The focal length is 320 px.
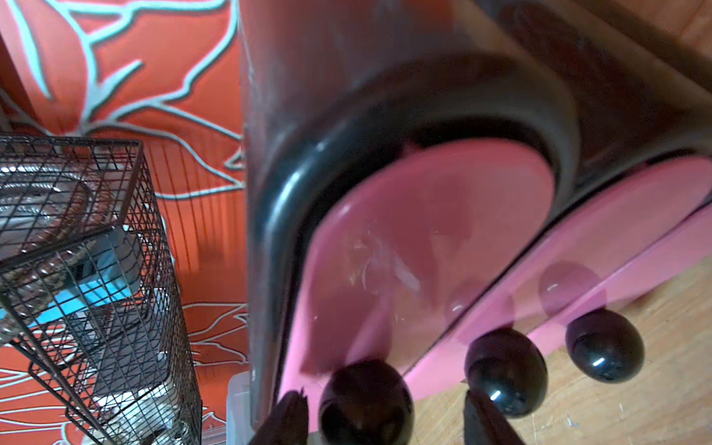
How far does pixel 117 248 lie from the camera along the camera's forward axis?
244mm

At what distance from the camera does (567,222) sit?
0.071 metres

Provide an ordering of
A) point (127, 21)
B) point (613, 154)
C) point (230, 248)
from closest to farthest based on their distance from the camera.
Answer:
point (613, 154), point (127, 21), point (230, 248)

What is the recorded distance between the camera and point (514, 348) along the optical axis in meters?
0.119

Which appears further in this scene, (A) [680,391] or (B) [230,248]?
(B) [230,248]

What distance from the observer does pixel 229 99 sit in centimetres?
33.8

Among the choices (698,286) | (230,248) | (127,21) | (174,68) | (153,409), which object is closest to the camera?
(698,286)

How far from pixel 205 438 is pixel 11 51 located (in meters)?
0.844

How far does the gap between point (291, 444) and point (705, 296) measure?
0.179 m

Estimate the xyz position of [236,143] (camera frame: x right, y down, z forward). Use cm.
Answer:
(-13.0, -8.1, 37.1)

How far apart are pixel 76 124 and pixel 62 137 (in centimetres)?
3.8

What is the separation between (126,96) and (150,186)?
78mm

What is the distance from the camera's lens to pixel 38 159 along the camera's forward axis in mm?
276

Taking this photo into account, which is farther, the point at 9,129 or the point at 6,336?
the point at 9,129

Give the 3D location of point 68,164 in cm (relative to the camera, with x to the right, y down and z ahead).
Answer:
(-22.6, -4.2, 27.6)

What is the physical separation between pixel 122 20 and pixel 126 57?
0.028 m

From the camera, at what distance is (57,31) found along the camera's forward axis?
0.274 meters

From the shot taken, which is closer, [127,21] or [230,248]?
[127,21]

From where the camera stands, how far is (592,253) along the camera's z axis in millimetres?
89

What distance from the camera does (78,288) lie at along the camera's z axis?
0.236 m

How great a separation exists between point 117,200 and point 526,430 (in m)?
0.336

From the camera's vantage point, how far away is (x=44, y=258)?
0.215 metres

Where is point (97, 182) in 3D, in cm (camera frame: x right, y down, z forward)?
(-19.6, -2.8, 26.5)
